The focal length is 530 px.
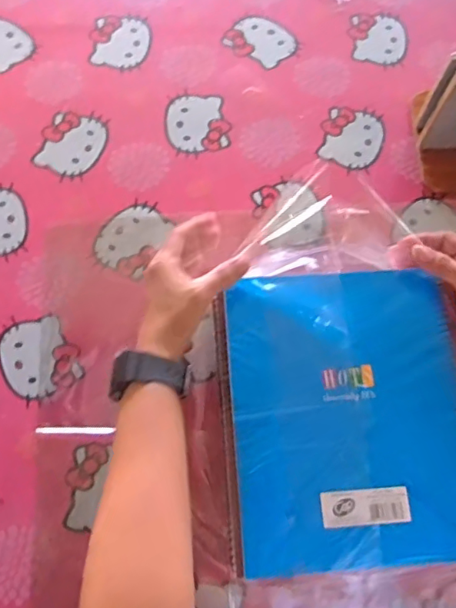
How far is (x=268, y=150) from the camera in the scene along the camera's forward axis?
603 mm

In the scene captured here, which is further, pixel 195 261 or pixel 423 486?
pixel 195 261

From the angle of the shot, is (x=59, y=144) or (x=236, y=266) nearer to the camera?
(x=236, y=266)

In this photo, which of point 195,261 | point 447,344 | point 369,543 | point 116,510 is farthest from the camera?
point 195,261

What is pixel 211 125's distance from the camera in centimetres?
61.5

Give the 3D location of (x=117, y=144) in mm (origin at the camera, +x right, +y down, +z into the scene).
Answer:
(-126, -182, 604)

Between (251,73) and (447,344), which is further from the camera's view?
(251,73)

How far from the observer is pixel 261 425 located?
452 millimetres

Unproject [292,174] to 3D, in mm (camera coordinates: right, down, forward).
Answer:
(72, -144, 592)

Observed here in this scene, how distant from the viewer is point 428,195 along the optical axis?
0.590 m

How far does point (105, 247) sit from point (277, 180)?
203 millimetres

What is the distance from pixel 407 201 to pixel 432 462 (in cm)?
28.8

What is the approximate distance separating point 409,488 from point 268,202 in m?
0.319

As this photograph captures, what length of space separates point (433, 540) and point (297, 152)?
0.413 m

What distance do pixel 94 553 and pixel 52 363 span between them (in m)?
0.220

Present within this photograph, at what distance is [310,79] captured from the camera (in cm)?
63.6

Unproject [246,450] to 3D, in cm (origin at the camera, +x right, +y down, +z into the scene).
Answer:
(1.6, 12.2, 44.5)

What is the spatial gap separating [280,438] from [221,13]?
0.530m

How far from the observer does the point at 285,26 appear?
2.164 feet

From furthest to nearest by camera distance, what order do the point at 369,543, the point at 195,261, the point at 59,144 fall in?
the point at 59,144
the point at 195,261
the point at 369,543

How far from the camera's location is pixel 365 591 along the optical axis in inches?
18.56

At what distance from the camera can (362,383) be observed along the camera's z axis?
1.517ft

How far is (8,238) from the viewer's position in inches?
22.15
